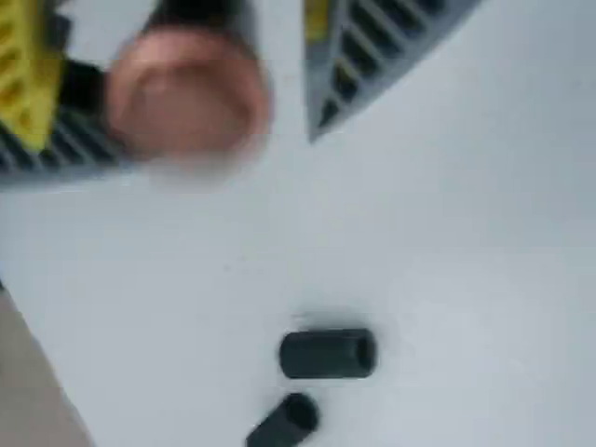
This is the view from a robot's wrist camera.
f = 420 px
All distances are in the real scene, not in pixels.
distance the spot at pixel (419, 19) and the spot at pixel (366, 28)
About 0.9 cm.
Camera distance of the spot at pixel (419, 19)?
About 7.6 cm.
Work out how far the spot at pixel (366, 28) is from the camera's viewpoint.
About 7.9 cm.
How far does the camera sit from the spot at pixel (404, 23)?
About 7.7 cm.
